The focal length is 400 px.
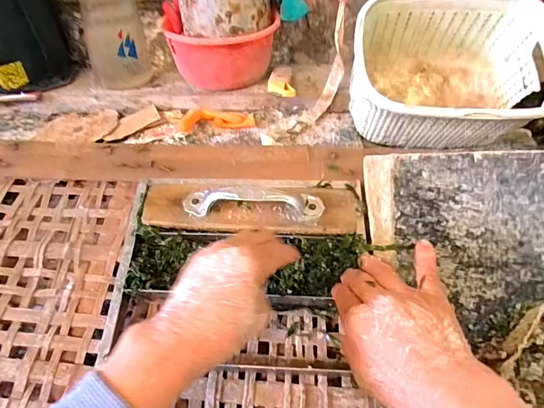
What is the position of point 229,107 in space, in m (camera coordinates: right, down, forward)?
(-0.067, -0.152, 0.622)

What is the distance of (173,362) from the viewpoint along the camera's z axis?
23.5 cm

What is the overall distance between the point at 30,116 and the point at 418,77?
62.5cm

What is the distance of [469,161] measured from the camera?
0.433m

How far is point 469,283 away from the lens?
0.366 meters

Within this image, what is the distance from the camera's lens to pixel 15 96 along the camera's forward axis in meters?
0.620

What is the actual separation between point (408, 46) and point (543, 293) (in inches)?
15.37

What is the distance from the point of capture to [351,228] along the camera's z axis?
1.321 feet

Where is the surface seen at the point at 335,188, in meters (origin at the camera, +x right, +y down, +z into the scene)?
(0.067, -0.016, 0.431)

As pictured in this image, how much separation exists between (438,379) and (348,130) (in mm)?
395

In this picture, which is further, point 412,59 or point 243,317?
point 412,59

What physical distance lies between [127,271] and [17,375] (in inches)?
5.14

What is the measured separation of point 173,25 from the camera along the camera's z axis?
611mm

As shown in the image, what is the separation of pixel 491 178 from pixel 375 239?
0.464 feet

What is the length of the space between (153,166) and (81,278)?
0.498 ft

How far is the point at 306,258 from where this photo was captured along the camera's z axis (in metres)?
0.399

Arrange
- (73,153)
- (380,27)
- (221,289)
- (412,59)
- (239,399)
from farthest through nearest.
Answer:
(412,59) > (380,27) > (73,153) > (239,399) > (221,289)

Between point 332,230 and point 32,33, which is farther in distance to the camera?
point 32,33

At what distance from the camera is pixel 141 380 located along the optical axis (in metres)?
0.225

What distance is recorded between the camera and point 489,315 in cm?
35.0

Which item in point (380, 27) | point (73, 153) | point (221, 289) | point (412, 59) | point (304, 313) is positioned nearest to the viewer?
point (221, 289)

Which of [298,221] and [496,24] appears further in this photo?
[496,24]

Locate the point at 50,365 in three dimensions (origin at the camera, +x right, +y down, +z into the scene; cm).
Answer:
(-20.4, 14.9, 35.4)
